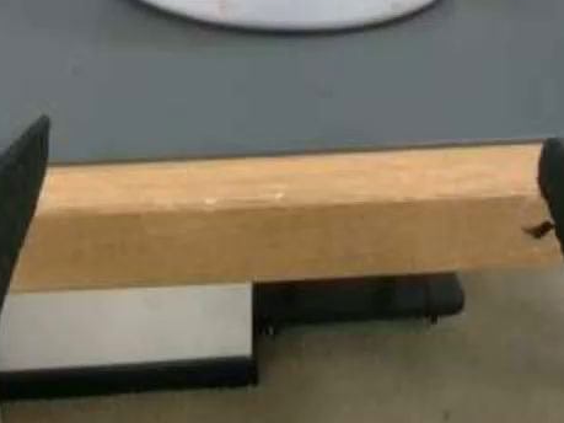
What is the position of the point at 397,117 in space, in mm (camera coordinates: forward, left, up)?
(211, -40, 25)

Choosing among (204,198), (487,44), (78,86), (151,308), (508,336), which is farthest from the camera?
(508,336)

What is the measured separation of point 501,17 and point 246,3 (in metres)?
0.12

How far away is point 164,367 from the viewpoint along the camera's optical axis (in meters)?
1.11

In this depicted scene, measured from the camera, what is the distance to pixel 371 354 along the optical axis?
1198 millimetres

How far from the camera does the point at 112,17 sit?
26.0 cm

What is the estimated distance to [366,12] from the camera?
25.3 cm

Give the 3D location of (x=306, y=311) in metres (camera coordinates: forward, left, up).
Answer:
(1.267, -0.048, -0.153)

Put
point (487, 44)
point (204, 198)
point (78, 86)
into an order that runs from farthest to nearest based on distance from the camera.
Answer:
point (487, 44) > point (78, 86) > point (204, 198)

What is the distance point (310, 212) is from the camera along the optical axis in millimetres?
183

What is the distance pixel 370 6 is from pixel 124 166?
123 millimetres

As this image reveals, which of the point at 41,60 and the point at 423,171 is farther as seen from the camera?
the point at 41,60

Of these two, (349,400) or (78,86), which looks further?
(349,400)

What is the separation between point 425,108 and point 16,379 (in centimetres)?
104.6

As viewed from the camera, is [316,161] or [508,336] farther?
[508,336]

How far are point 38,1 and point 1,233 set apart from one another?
0.20 m

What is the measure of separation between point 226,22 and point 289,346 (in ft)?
3.22

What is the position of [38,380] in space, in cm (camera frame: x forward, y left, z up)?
(108.4, 44.8, -23.1)

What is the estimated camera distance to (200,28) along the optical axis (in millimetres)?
254

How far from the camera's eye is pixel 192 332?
3.603 ft

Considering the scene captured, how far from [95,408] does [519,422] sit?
0.76 meters

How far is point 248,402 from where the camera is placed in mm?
1106

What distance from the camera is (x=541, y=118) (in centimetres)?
21.4
